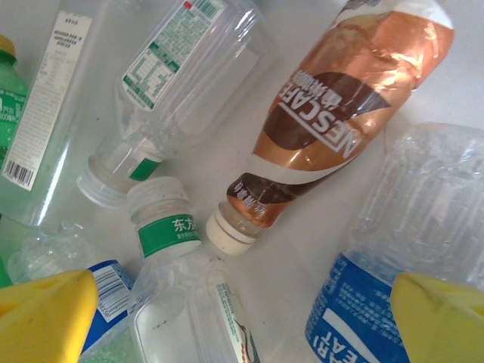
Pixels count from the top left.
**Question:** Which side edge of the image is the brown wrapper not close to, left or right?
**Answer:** left

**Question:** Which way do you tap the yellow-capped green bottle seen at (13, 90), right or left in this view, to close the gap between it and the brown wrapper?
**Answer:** right

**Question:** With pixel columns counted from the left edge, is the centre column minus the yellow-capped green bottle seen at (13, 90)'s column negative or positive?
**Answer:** positive

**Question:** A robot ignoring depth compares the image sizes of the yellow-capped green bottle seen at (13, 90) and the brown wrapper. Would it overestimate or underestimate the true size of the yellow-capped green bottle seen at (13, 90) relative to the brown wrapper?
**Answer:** underestimate

